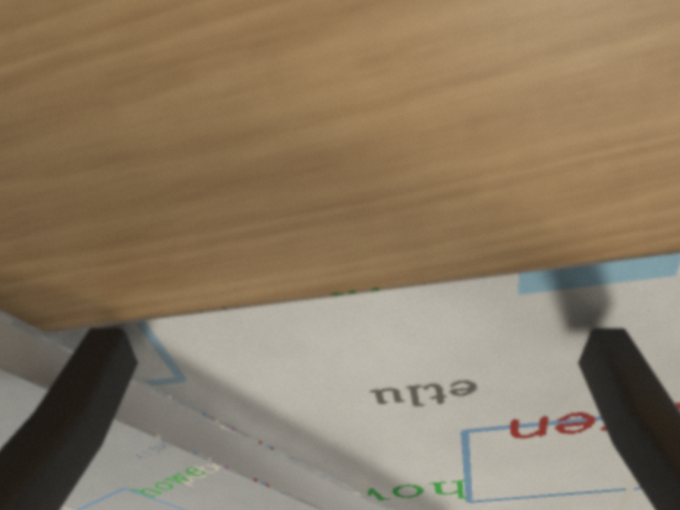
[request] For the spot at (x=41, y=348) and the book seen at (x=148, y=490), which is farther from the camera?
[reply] The book seen at (x=148, y=490)
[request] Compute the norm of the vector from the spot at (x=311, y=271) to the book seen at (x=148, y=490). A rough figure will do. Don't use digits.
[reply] Nine centimetres
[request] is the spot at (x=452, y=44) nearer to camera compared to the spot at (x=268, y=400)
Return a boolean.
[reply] True
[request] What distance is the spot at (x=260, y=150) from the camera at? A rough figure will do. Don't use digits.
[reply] Nine centimetres
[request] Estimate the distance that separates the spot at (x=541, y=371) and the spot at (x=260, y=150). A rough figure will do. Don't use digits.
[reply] Nine centimetres
